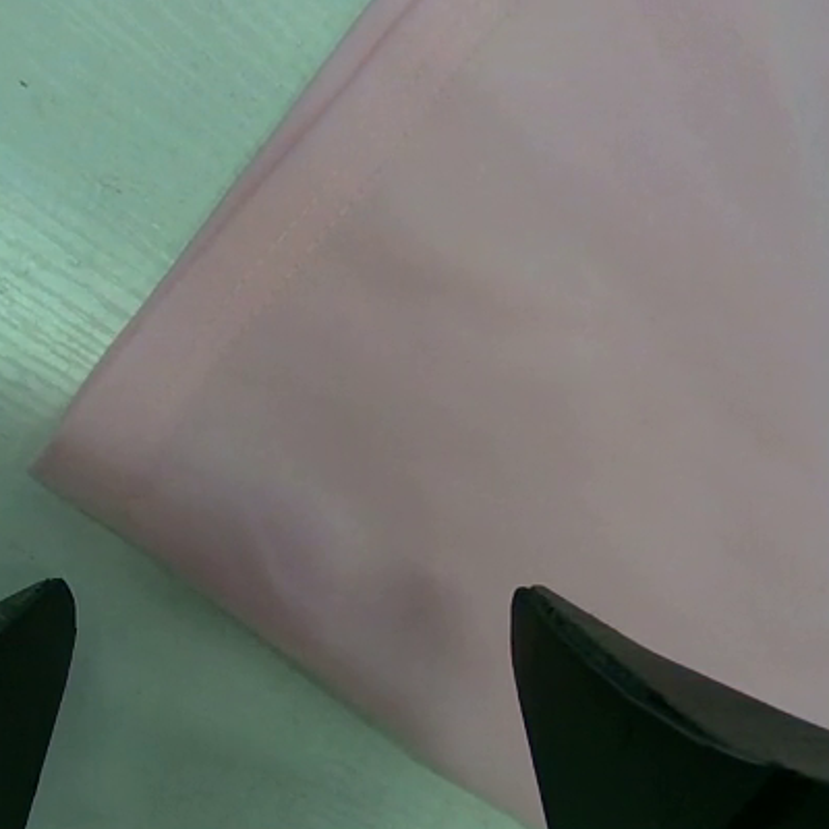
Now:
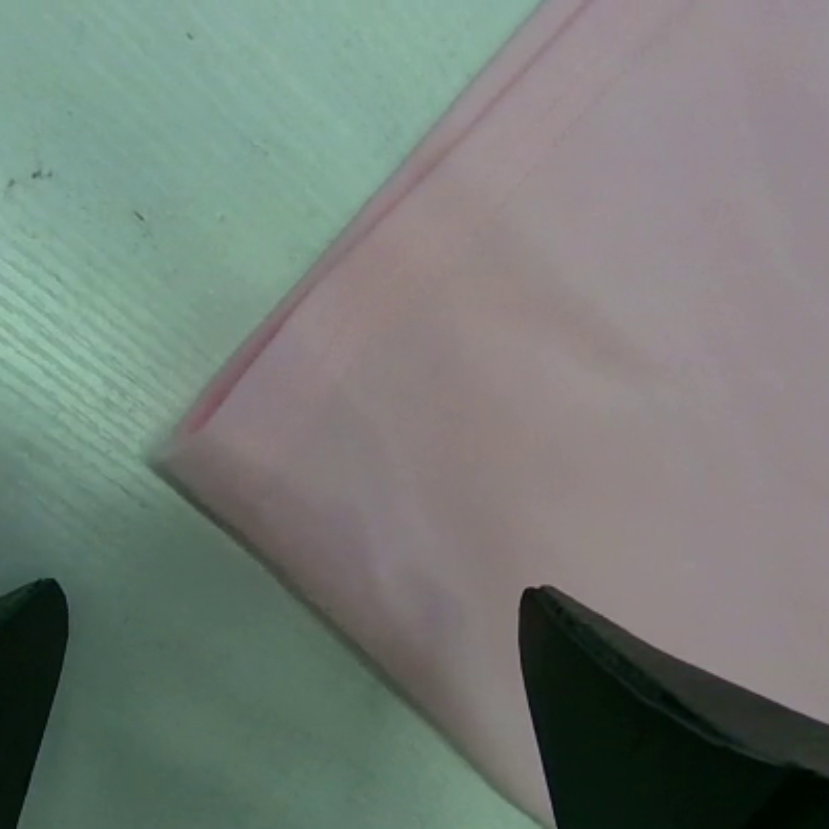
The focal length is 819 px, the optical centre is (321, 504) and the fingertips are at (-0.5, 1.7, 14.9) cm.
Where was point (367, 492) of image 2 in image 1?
[254, 481]
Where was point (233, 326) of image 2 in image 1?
[96, 344]
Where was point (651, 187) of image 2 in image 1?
[547, 138]
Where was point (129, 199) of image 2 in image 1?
out of view
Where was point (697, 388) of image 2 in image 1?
[618, 341]
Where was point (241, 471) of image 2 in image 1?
[109, 475]
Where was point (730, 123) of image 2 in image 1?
[634, 60]
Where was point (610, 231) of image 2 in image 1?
[502, 190]
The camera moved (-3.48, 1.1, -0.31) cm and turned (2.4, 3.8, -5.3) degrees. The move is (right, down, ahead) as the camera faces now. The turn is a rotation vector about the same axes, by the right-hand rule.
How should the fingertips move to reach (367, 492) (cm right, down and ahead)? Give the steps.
Match in image 1: (254, 481)
Lens distortion: small
Without the rotation = (254, 481) rotated by (-2.4, -3.8, 5.3) degrees = (200, 507)
Shift in x = 200 - 367 = -167 px
Pixels from centre = 200 - 321 = -121 px
Depth = (focal length * move right - pixels from centre * move ahead) / shift = (819 * (-3.48) - (-121) * (-0.31)) / (-167) = (-2850.12 - 37.51) / (-167) = -2887.63 / (-167) = 17.3 cm
Right of the camera = (x - centre x) * depth / focal length = (367 - 321) * 17.3 / 819 = 1.0 cm
Down from the camera = (y - centre y) * depth / focal length = (492 - 504) * 17.3 / 819 = -0.3 cm
Offset = (right, down, depth) - fingertips = (1.0, -0.3, 17.3) - (-0.5, 1.7, 14.9) = (1.5, -2.0, 2.4) cm
Is that point where the fingertips would close? no
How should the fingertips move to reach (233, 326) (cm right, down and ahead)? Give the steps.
Match in image 1: (96, 344)
Lens distortion: small
Without the rotation = (96, 344) rotated by (-2.4, -3.8, 5.3) degrees = (53, 354)
Shift in x = 53 - 233 = -180 px
Pixels from centre = 53 - 321 = -268 px
Depth = (focal length * move right - pixels from centre * move ahead) / shift = (819 * (-3.48) - (-268) * (-0.31)) / (-180) = (-2850.12 - 83.08) / (-180) = -2933.2 / (-180) = 16.3 cm
Right of the camera = (x - centre x) * depth / focal length = (233 - 321) * 16.3 / 819 = -1.8 cm
Down from the camera = (y - centre y) * depth / focal length = (326 - 504) * 16.3 / 819 = -3.5 cm
Offset = (right, down, depth) - fingertips = (-1.8, -3.5, 16.3) - (-0.5, 1.7, 14.9) = (-1.3, -5.2, 1.4) cm
Is that point where the fingertips would close? no
